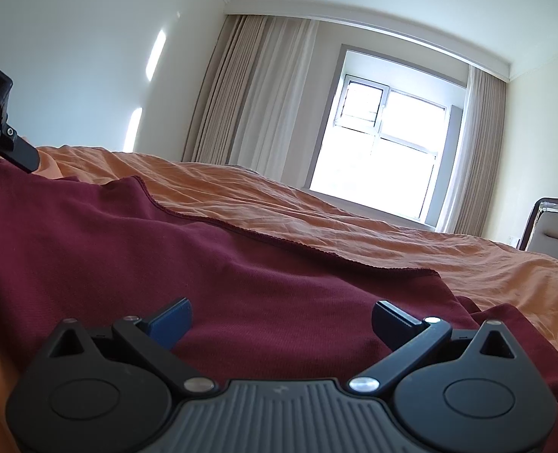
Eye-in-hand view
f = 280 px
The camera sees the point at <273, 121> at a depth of 2.78 m.
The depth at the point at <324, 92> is 2.73 m.
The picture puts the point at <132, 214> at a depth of 0.26 m.
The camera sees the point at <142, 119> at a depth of 2.14 m.
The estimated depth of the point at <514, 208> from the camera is 1.81 m.
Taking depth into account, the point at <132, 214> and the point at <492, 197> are 3.09 m apart.
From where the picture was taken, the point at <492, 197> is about 2.26 m away.
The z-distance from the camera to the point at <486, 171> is 2.27 m.
